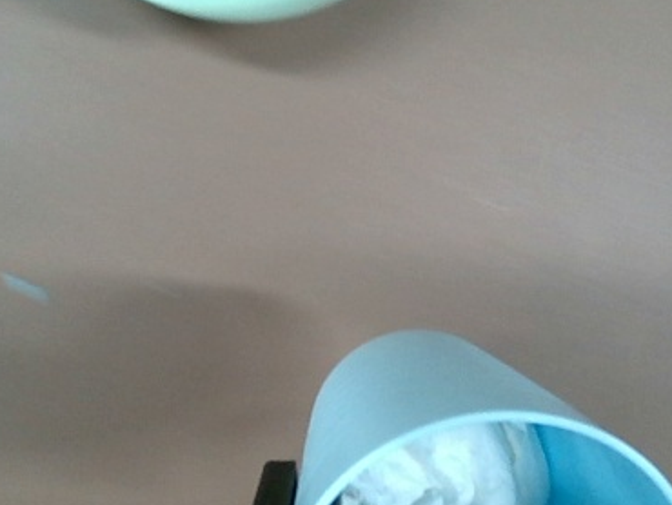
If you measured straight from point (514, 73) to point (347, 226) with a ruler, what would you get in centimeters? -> 9.0
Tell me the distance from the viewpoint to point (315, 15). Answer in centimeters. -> 26.4
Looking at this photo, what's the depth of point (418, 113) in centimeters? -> 27.4
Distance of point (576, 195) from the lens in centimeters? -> 28.7
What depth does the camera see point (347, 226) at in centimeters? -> 27.4
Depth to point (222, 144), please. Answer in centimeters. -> 26.4
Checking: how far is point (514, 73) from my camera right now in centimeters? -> 27.8
